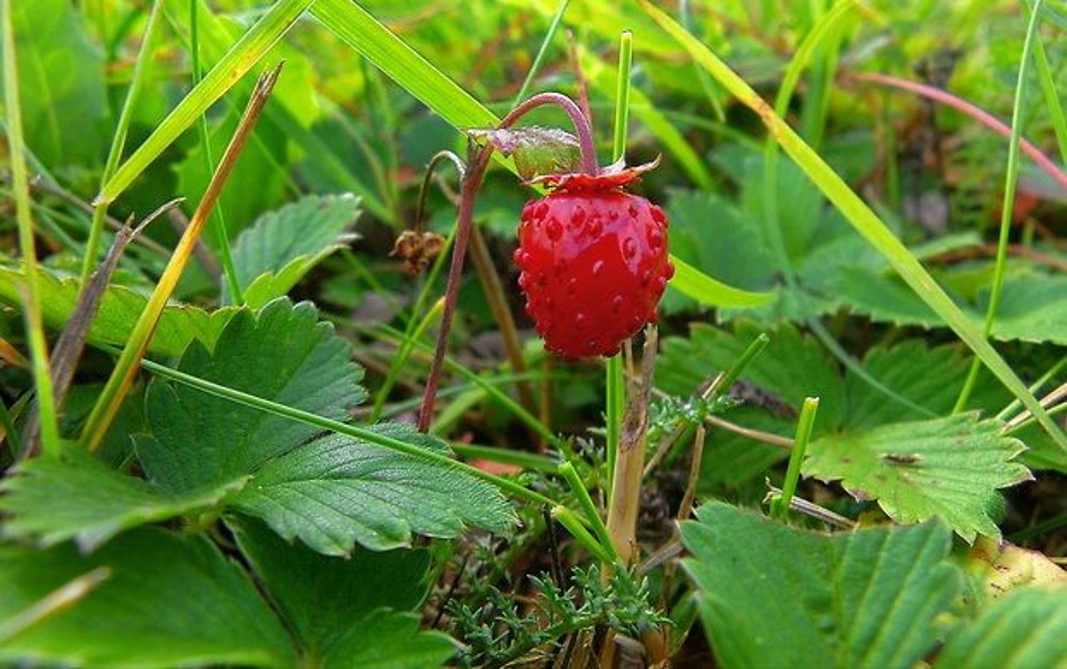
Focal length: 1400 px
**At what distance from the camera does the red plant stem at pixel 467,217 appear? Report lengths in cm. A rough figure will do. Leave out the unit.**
12

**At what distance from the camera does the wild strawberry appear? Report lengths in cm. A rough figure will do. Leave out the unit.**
11

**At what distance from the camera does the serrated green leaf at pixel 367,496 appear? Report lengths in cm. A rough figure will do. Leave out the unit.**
11

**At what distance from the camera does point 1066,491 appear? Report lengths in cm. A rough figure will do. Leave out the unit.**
14

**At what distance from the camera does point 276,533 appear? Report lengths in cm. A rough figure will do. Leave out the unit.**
11

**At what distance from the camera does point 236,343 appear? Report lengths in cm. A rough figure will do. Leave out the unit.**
12

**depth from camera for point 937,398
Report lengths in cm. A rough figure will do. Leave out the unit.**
15

